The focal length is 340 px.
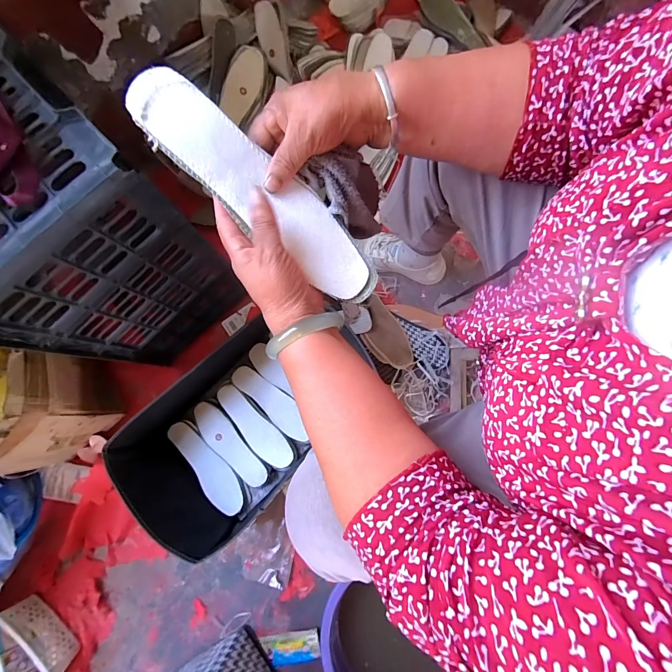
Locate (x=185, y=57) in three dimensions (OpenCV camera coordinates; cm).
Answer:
(-35.2, -65.0, 78.4)

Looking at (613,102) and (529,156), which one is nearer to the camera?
(613,102)

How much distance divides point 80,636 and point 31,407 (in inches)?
21.68

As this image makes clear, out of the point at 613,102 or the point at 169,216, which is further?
the point at 169,216

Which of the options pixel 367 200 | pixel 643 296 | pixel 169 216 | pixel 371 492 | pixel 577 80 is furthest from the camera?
pixel 169 216

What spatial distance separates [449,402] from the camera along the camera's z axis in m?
0.76

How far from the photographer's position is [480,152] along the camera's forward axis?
1.014 ft

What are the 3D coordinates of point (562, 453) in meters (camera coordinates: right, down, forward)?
(0.130, 0.067, 0.193)

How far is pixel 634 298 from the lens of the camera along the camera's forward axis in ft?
0.62

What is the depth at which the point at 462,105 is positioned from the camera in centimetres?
27.5

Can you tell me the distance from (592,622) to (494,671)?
5.9cm

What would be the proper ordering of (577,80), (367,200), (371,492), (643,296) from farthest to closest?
(367,200) > (577,80) > (371,492) > (643,296)

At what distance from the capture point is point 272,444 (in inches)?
28.57

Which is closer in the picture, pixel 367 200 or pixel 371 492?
pixel 371 492

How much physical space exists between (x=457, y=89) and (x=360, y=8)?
0.98 meters

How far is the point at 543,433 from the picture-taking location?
0.20 m

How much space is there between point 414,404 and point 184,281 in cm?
53.5

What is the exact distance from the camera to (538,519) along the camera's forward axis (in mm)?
192

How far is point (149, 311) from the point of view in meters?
0.61

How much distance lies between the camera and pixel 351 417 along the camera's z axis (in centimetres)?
25.8

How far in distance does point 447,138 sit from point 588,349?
8.45 inches

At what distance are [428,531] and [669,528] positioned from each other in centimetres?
12.1

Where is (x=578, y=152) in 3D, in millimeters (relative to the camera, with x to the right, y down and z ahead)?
(208, -158, 288)
